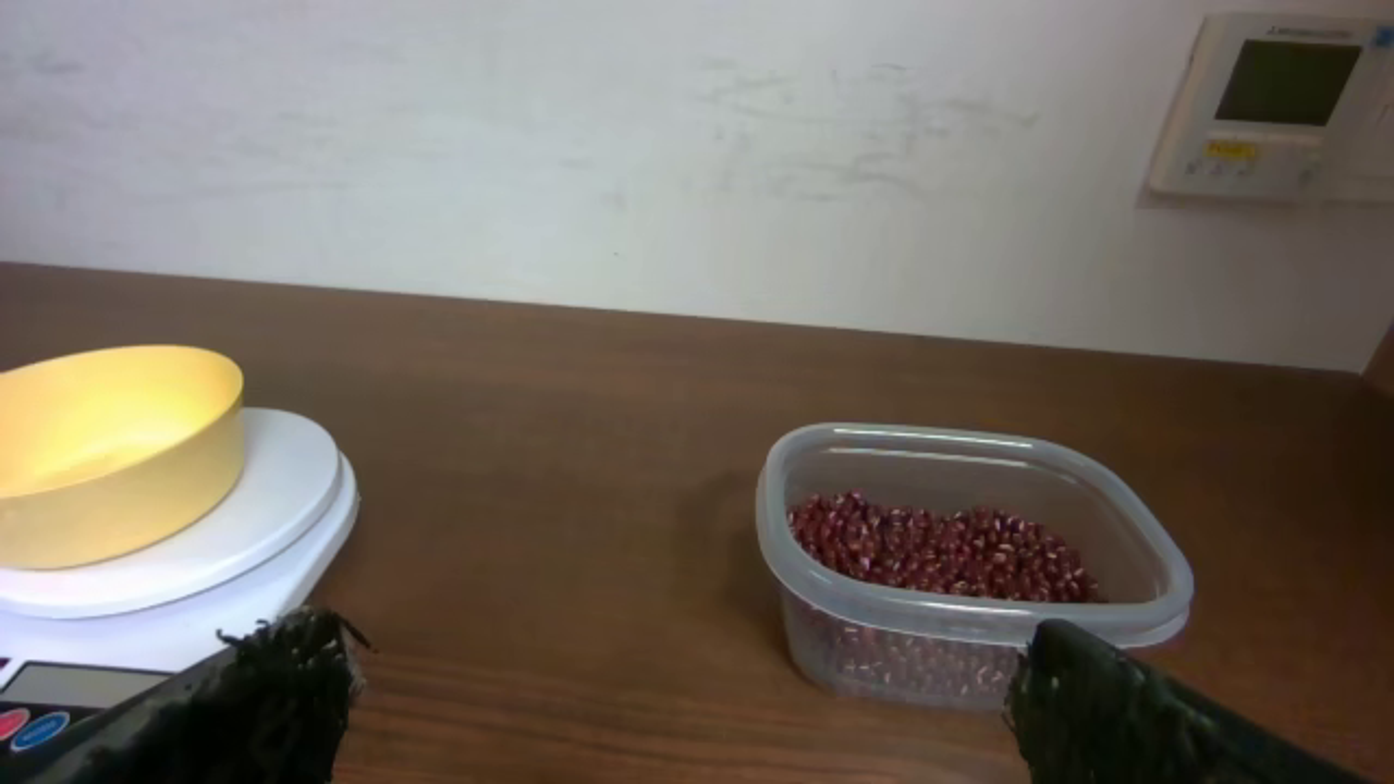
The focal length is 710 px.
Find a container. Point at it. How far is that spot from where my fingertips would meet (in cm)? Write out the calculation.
Where the fingertips would meet: at (689, 650), depth ≈ 9.5 cm
Container: at (894, 643), depth ≈ 26.2 cm
Ahead = object depth − fingertip depth = 26.2 − 9.5 = 16.7 cm
Right of the fingertips ≈ 7.6 cm
Down from the fingertips ≈ 5.9 cm
Total distance = √(ahead² + right² + down²) = √(16.7² + 7.6² + 5.9²) = 19.3 cm
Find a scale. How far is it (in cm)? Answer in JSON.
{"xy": [114, 621], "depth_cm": 27.2}
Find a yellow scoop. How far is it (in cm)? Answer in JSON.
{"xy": [118, 414], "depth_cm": 33.7}
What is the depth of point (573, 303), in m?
0.633
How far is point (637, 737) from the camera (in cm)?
27.1
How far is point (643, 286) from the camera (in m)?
0.622
